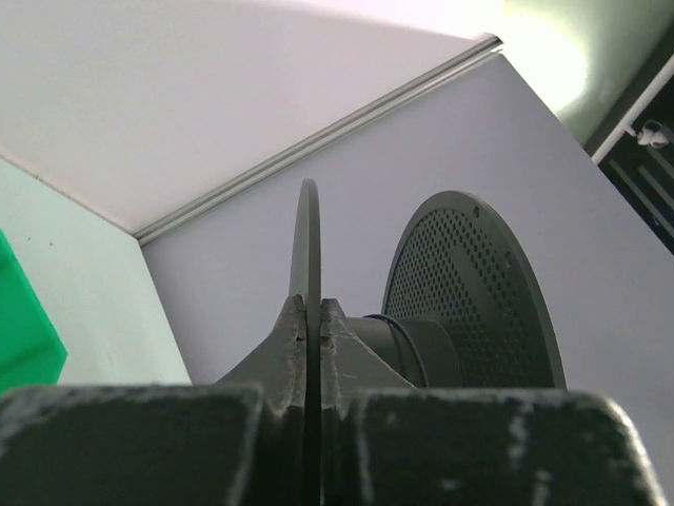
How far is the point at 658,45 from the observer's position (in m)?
1.851

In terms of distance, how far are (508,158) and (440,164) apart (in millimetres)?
139

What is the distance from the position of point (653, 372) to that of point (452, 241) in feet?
2.757

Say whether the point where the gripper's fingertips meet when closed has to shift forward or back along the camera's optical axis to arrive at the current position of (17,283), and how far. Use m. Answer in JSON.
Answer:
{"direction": "forward", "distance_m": 0.269}

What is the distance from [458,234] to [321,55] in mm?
723

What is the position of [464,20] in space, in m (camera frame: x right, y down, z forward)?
(0.259, -0.471, 0.924)

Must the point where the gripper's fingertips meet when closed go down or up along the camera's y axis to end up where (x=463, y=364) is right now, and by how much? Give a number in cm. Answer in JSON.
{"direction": "down", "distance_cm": 2.4}

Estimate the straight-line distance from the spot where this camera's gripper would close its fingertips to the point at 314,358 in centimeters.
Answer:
5.2

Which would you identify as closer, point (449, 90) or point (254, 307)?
point (254, 307)

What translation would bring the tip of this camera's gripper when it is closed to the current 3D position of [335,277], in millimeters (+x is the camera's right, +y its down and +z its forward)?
(3, 32, 798)

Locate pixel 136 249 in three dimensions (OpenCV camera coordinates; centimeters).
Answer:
(-42.5, -0.8, 94.3)

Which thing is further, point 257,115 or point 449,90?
point 449,90

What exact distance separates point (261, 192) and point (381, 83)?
13.89 inches

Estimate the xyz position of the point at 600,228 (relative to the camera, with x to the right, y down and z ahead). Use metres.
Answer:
(0.517, -0.049, 0.901)

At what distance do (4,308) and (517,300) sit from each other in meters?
0.462

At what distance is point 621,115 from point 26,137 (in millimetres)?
2377

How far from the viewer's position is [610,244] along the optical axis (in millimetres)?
891

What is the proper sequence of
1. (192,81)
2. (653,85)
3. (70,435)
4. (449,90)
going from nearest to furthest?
(70,435) < (192,81) < (449,90) < (653,85)

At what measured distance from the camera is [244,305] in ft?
3.140

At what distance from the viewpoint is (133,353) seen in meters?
0.710

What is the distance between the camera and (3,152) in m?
0.661

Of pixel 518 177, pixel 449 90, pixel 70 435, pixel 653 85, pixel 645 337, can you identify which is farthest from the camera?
pixel 653 85

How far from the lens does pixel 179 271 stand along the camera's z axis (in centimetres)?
99.8

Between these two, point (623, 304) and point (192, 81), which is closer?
point (192, 81)

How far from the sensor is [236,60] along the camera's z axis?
732 mm

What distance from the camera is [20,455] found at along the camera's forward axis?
0.031 meters

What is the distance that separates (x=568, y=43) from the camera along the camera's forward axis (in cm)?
160.7
